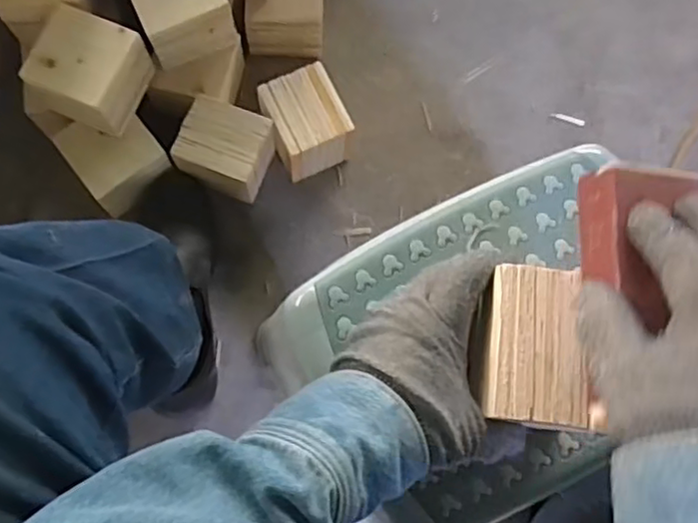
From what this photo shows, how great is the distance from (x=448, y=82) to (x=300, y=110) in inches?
8.94

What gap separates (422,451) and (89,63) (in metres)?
0.55

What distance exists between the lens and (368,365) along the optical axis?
1.290 ft

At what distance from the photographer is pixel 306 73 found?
0.76 meters

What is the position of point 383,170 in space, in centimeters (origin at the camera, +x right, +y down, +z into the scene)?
(4.4, -11.6, 84.0)

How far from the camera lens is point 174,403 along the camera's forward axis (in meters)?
0.69

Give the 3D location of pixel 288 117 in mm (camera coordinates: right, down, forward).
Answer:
(-70, -164, 745)

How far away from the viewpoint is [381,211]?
83.2 cm

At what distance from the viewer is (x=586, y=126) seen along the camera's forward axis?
872 millimetres

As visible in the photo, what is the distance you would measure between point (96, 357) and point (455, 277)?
0.720 ft

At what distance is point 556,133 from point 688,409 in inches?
24.52

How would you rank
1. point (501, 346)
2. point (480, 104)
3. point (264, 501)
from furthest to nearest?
1. point (480, 104)
2. point (501, 346)
3. point (264, 501)

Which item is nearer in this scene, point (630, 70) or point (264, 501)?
point (264, 501)

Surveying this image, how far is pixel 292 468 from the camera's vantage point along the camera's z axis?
333 mm

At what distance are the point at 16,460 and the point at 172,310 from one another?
13.25 inches

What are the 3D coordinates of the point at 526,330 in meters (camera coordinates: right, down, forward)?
(0.106, 0.041, 0.399)

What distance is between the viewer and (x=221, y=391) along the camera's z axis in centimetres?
76.4

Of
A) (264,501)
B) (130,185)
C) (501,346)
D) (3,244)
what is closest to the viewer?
(264,501)

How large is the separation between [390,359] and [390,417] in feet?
0.12

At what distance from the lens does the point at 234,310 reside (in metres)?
0.77

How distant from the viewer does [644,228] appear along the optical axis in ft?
1.20

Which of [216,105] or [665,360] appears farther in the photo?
[216,105]
